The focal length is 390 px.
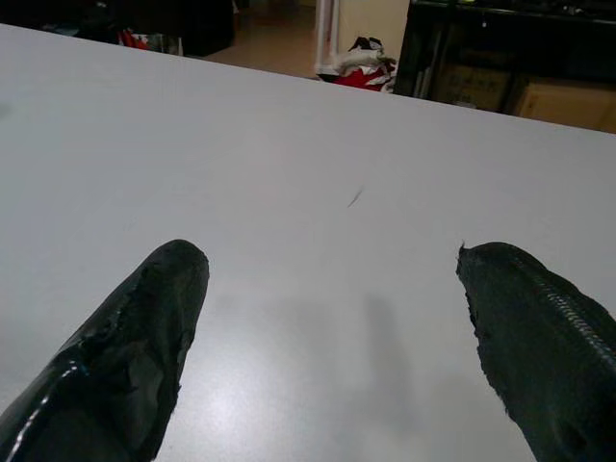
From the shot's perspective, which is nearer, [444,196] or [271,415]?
[271,415]

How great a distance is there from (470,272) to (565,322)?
0.030 meters

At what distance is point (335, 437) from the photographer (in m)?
0.170

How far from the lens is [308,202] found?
0.306 metres

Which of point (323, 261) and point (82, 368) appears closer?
point (82, 368)

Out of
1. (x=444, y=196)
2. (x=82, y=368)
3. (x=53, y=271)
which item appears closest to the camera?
(x=82, y=368)

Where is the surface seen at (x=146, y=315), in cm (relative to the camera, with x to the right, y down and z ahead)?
(-2.9, 1.6, 7.0)

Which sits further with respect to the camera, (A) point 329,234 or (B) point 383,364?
(A) point 329,234

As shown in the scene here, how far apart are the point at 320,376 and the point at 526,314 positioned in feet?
0.442

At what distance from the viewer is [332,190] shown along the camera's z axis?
32.3 cm

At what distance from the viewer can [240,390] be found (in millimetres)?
183

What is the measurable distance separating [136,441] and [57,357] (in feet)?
0.062

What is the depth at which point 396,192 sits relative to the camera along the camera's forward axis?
0.323m

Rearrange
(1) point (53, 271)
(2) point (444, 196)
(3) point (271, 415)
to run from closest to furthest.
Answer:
(3) point (271, 415) → (1) point (53, 271) → (2) point (444, 196)

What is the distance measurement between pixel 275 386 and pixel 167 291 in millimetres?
125

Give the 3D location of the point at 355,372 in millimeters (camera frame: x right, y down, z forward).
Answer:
(24, 72, 194)

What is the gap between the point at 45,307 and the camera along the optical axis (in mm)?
215

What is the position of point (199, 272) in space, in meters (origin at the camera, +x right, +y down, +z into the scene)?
(-0.026, 0.011, 0.096)

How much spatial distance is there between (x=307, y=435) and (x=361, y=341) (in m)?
0.057

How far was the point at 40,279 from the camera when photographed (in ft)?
0.760

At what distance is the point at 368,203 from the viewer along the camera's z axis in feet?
1.013

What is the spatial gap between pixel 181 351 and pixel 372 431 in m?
0.124

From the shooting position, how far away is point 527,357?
0.241 feet
